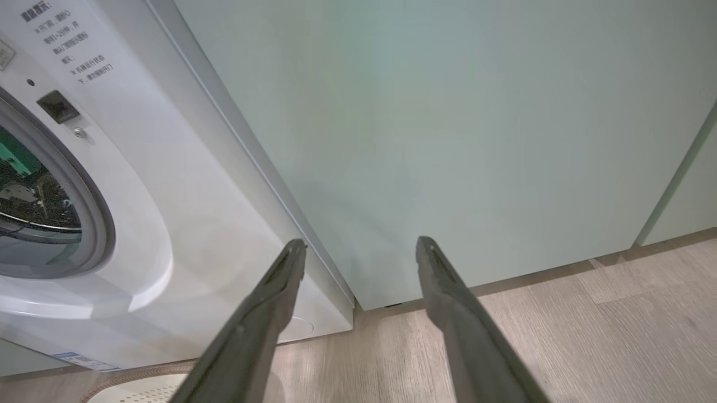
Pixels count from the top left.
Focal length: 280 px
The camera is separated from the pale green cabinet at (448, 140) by 24.0 cm.
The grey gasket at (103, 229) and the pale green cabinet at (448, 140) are 37.9 cm apart.
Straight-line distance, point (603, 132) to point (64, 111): 46.7 cm.
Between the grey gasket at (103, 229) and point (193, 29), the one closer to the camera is point (193, 29).
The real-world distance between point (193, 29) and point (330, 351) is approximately 50.8 cm.
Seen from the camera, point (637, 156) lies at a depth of 27.3 cm.
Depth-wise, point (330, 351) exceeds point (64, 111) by 29.5 cm.
